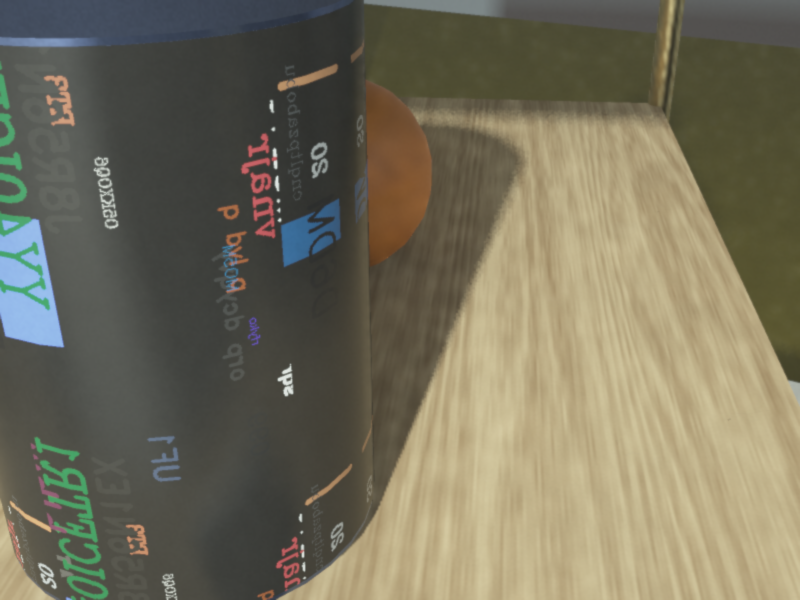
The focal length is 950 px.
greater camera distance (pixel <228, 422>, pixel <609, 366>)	pixel <609, 366>
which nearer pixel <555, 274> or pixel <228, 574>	pixel <228, 574>
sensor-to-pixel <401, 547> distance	19 cm
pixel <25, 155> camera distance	13 cm
